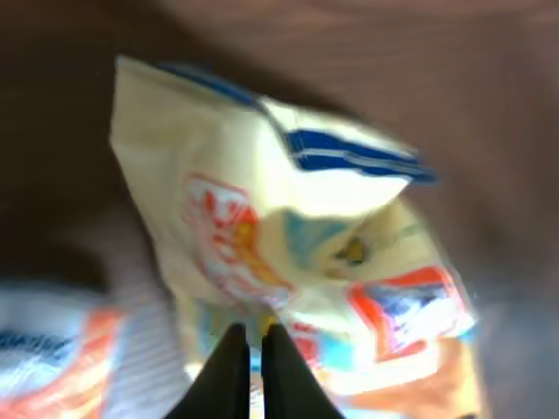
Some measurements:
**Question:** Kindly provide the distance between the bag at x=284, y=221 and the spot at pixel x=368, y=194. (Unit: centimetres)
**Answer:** 3.8

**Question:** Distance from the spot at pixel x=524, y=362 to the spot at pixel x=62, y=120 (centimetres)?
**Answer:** 31.8

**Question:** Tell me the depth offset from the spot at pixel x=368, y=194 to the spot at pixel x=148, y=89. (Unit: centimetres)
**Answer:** -2.6

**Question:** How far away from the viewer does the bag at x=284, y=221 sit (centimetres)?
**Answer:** 13.2

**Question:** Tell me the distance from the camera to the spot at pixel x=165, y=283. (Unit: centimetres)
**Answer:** 13.8

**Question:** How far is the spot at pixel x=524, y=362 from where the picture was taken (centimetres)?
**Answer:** 27.4

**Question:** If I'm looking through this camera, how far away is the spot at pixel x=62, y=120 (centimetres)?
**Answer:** 11.8

